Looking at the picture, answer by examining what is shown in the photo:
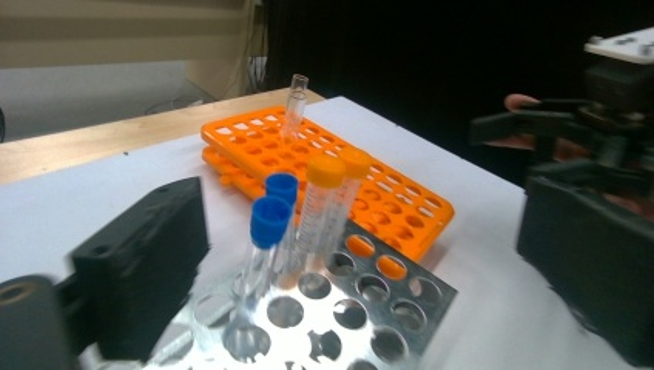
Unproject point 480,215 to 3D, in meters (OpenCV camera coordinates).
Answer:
(0.190, 0.037, 0.413)

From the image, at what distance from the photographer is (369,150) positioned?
0.483 m

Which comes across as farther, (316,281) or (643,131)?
(643,131)

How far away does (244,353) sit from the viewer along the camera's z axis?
143 millimetres

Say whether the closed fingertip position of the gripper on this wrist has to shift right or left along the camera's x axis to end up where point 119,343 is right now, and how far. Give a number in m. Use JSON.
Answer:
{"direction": "left", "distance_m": 0.049}

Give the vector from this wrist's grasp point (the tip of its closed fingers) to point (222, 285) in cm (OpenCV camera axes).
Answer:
(-6.2, 4.9, 5.7)

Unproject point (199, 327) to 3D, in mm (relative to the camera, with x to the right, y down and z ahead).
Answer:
(-56, 63, 148)

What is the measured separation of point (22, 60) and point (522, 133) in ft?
5.041

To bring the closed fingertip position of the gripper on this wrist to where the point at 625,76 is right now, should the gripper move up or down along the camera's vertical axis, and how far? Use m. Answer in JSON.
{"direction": "up", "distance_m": 0.082}

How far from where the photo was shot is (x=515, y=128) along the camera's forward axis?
1.005 ft

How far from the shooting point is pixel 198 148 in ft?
1.276

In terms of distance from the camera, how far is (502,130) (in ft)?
1.014

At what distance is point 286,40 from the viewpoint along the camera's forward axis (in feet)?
4.540

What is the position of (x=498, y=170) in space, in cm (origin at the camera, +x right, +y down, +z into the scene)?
(54.8, -4.8, 106.3)

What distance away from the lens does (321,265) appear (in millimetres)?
193

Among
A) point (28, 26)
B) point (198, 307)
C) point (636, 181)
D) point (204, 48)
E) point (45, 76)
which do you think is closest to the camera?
point (198, 307)

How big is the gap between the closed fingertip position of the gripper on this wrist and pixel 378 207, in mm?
188

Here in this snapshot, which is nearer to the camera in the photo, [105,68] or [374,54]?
[374,54]

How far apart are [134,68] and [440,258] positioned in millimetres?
2361

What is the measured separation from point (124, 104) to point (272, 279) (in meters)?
1.929

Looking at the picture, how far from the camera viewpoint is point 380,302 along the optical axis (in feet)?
0.596

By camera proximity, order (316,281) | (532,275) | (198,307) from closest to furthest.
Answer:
(198,307), (316,281), (532,275)

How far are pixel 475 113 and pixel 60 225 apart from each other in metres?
1.087

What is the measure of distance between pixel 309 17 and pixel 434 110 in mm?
640

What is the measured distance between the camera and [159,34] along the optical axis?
4.692 feet

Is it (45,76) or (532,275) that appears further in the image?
(45,76)

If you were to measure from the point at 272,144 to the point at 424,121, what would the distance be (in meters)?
0.957
